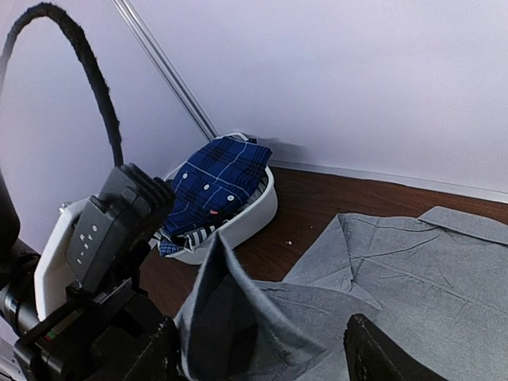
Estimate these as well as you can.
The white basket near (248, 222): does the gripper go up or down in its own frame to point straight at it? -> down
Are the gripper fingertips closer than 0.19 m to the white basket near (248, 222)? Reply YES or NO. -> NO
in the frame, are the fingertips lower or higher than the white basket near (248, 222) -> lower
